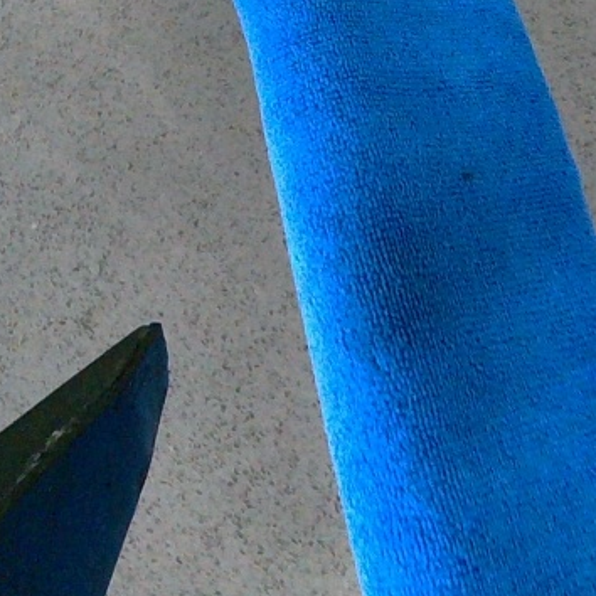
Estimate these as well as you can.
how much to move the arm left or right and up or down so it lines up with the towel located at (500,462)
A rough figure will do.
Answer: right: 0.03 metres, down: 0.07 metres
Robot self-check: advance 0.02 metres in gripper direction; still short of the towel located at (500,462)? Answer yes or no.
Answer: yes
